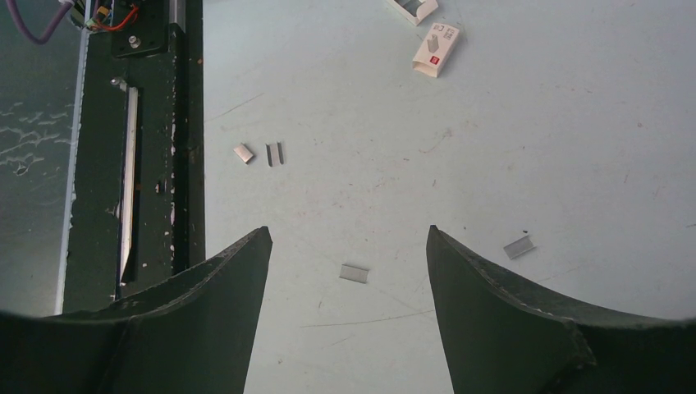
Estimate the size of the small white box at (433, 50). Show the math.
True span ≈ 5.7 cm
Edges: (422, 72), (448, 25)
Span in the image = √((448 - 422)² + (72 - 25)²) = 54 px
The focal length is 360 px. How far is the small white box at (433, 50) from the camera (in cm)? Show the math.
Distance = focal length × true span / span in the image = 360 × 5.7 / 54 = 38.0 cm
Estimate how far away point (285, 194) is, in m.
0.372
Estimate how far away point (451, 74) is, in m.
0.387
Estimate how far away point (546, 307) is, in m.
0.073
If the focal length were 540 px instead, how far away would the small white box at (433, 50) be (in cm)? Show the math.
Distance = focal length × true span / span in the image = 540 × 5.7 / 54 = 57.0 cm
